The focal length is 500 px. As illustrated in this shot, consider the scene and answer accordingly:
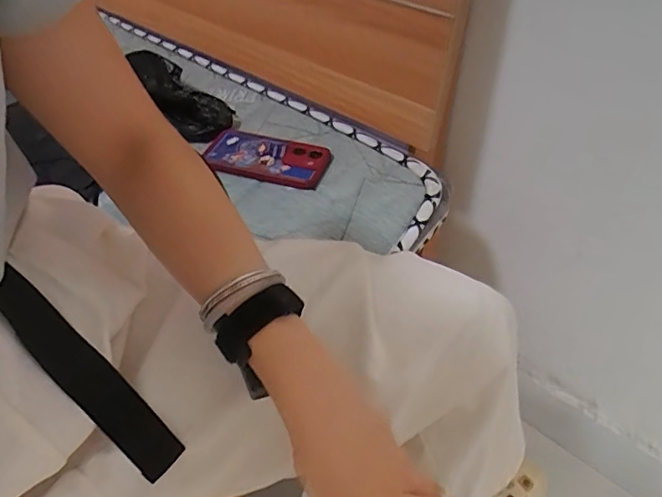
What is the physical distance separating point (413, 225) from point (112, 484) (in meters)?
0.398

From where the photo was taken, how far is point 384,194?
617mm

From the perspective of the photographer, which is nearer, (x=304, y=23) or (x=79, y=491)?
(x=79, y=491)

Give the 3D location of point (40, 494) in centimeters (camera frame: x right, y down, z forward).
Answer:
(-18.5, 15.7, 31.6)

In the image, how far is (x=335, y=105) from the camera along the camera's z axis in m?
0.706

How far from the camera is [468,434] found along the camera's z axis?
19.08 inches

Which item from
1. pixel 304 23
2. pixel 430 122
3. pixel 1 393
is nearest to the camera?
pixel 1 393

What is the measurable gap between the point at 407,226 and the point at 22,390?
416 mm

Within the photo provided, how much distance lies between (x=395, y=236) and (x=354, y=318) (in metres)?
0.194

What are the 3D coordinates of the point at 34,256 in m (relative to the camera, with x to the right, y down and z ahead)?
(-0.200, 0.005, 0.335)

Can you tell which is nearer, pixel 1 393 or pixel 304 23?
pixel 1 393

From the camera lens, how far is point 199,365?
39.7cm

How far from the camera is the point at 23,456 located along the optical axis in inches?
11.78

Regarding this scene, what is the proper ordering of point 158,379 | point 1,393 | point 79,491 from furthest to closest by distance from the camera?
1. point 158,379
2. point 79,491
3. point 1,393

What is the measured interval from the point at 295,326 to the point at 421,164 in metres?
0.400

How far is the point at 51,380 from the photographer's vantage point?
32.0 centimetres

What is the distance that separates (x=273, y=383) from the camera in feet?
0.996

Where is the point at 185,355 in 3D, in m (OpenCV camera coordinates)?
(-0.116, 0.085, 0.395)

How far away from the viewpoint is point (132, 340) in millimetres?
382

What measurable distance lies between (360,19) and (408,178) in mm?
207

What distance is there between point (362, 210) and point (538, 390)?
0.537 metres

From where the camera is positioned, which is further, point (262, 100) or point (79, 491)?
point (262, 100)

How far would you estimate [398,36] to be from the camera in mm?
596
